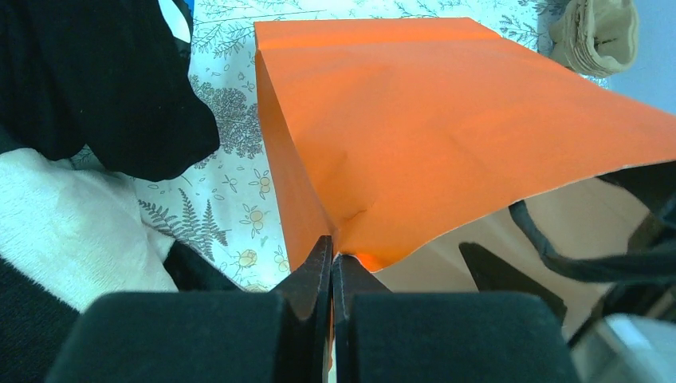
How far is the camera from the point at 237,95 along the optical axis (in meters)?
0.35

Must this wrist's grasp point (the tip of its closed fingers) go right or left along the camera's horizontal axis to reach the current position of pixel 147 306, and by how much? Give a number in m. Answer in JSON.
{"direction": "left", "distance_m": 0.016}

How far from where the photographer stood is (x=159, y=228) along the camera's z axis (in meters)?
0.32

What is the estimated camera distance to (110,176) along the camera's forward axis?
0.29 meters

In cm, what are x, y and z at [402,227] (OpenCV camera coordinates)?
(2.5, 1.3, 13.8)

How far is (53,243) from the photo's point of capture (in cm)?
20.0

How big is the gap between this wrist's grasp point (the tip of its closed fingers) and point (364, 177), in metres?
0.03

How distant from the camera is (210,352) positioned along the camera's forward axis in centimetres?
3.0

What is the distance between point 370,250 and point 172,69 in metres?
0.25

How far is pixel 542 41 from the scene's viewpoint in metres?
0.50

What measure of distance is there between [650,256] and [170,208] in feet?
1.15

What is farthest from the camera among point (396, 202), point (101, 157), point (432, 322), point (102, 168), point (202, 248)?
point (202, 248)

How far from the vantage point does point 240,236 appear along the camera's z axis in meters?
0.35

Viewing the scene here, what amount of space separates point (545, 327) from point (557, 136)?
7.21 inches

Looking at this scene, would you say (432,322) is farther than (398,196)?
No

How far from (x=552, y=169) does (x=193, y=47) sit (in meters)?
0.33

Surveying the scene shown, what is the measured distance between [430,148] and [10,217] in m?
0.23

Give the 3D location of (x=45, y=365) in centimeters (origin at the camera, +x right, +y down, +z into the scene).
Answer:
(-15.8, 9.1, 18.2)

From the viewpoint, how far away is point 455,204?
0.15 meters

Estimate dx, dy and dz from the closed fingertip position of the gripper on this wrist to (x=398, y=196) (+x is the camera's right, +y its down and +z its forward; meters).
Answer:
(0.028, -0.018, 0.001)

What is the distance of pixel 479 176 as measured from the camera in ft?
0.53

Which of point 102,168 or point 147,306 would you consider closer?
point 147,306

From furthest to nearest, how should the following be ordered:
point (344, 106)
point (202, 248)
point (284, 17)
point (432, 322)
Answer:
point (284, 17), point (202, 248), point (344, 106), point (432, 322)

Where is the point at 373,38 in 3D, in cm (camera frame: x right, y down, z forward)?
(2.7, -12.7, 27.7)

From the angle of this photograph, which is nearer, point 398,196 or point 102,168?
point 398,196

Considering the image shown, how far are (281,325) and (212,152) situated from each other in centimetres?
32.2

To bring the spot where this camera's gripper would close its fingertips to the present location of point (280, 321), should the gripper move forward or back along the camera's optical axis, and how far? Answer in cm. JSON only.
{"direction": "back", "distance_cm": 11.5}
